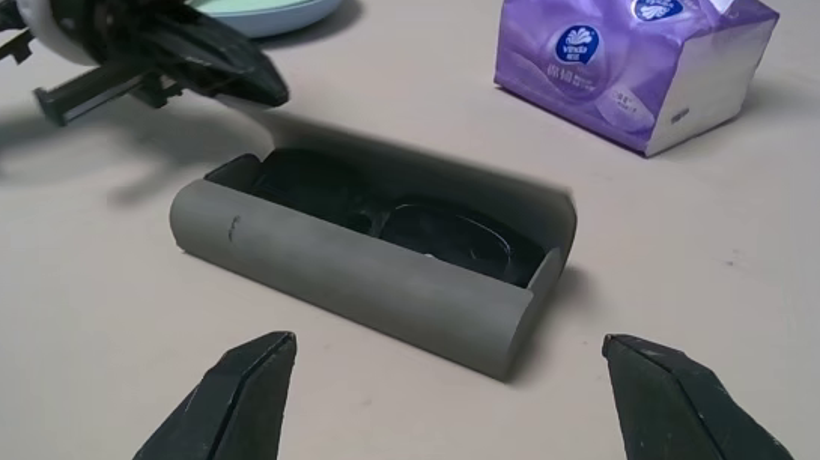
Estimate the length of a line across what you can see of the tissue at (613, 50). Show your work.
Real size ~ 14.8 cm
Endpoints: (498, 50), (763, 50)
Size in the image = 763 - 498 = 265 px
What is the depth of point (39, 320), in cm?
22.0
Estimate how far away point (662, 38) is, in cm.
28.8
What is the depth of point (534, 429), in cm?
18.8
